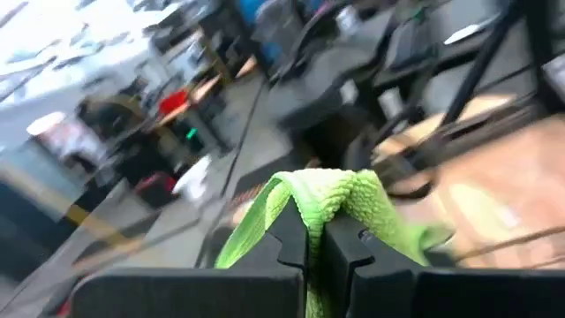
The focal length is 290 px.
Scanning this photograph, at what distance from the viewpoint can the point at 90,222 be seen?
4222 mm

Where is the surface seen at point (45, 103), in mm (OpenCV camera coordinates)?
(-3434, -834, 4057)

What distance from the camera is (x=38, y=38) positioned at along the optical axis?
4009 millimetres

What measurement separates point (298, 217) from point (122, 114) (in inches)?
184.89

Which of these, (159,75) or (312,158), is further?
(159,75)

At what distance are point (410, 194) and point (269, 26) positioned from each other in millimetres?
394

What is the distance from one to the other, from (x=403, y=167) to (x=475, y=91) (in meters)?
0.19

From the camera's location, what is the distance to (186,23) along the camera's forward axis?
4.85m

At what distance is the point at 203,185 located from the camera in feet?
1.74

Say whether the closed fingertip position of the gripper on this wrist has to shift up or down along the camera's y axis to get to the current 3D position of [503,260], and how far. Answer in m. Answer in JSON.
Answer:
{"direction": "down", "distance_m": 0.110}

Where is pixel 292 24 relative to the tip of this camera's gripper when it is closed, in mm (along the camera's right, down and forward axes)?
(0, -196, 256)

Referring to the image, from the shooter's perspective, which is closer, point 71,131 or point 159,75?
point 71,131

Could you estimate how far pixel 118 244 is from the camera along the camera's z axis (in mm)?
3660

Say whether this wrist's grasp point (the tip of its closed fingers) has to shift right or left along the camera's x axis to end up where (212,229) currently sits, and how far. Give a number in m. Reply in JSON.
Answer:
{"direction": "left", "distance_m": 0.146}

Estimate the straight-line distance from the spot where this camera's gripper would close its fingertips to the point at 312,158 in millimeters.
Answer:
139

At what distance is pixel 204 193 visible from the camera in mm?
528

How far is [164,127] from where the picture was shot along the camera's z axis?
168.31 inches

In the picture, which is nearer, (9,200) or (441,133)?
(441,133)

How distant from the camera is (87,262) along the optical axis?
11.909 ft

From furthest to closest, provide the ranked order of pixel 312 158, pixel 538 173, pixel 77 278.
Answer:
pixel 77 278
pixel 538 173
pixel 312 158

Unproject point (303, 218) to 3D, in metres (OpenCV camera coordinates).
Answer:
(0.005, 0.016, 0.082)

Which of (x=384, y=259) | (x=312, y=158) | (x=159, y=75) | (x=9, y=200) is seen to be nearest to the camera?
(x=384, y=259)

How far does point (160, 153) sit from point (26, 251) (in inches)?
81.77

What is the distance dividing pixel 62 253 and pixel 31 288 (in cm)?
47.5

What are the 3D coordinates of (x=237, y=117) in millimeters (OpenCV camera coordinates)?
(-825, -761, 4959)

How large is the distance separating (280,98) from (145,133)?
14.443 ft

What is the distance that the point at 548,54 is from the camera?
47.7 cm
